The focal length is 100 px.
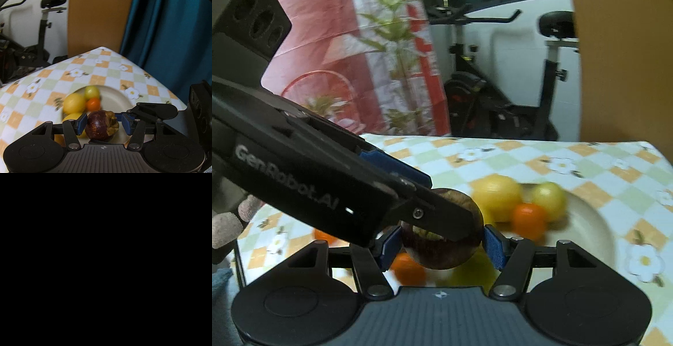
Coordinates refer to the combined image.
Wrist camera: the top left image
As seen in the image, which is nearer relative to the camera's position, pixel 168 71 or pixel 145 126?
pixel 145 126

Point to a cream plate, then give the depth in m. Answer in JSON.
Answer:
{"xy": [117, 97], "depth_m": 0.307}

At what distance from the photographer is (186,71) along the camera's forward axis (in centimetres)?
35.0

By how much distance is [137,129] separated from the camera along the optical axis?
0.085 m

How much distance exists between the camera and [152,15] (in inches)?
15.19

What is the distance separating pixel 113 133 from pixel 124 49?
565 mm

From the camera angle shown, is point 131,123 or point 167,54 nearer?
point 131,123

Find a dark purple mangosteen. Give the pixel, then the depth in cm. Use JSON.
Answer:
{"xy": [102, 125], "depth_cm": 13.5}

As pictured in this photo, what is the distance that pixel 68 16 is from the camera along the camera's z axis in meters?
0.393

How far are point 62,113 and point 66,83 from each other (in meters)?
0.134

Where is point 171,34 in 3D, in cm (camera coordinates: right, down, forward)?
(27.6, -22.0, 33.2)

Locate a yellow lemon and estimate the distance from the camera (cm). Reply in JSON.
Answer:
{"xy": [74, 103], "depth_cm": 22.8}

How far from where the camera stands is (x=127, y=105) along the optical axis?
28.8 cm

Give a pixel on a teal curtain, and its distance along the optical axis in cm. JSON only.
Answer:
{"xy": [168, 38], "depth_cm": 35.1}

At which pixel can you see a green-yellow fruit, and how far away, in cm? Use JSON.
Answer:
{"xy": [91, 92], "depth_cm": 26.8}

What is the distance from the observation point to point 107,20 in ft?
1.489

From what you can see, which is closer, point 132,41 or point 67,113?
point 67,113

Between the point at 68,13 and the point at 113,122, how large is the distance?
0.505 m

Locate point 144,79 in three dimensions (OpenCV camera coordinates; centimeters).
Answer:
(16.3, -3.2, 41.6)

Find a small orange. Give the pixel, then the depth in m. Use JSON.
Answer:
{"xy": [93, 103], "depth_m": 0.246}

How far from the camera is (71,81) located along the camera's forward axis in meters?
0.345

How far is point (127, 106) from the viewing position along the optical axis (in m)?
0.286

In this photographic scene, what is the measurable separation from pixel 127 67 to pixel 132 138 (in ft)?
1.359
